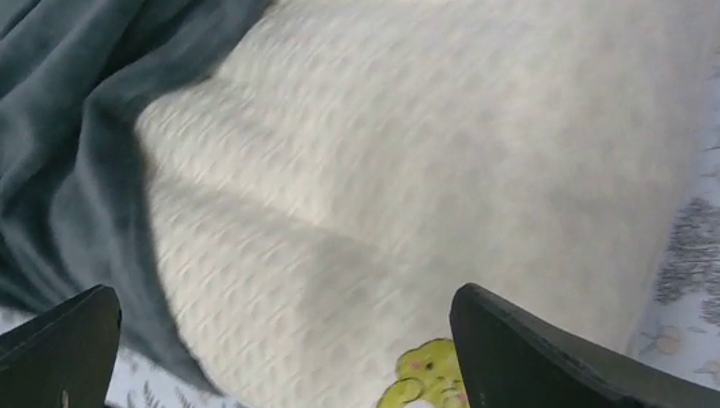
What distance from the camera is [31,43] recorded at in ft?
1.061

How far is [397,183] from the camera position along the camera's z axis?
0.260 metres

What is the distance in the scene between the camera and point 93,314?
120mm

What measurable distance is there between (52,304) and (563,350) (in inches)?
13.91

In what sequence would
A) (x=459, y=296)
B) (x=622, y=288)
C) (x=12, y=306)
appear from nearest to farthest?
1. (x=459, y=296)
2. (x=622, y=288)
3. (x=12, y=306)

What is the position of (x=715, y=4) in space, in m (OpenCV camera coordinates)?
(0.142, -0.080, 0.256)

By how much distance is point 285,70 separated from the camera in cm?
29.2

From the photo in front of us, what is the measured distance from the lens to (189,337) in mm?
299

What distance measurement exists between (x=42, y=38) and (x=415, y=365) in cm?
27.6

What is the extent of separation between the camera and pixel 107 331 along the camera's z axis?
0.427ft

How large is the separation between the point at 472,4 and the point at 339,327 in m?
0.155

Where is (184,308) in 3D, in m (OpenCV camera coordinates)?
(-0.092, 0.055, 0.295)

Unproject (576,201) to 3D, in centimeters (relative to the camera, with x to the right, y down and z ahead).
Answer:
(8.4, -0.1, 24.3)

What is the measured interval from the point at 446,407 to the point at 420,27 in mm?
164

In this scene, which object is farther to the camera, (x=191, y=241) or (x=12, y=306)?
(x=12, y=306)

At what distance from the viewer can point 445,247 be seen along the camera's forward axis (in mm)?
250

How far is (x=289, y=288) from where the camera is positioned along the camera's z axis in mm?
262

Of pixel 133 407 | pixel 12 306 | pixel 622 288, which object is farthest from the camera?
pixel 133 407

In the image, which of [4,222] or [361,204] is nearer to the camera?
[361,204]

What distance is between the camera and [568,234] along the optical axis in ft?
0.790

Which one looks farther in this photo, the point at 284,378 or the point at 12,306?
the point at 12,306

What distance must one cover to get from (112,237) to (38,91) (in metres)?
0.089

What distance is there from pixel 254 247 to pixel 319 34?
108mm
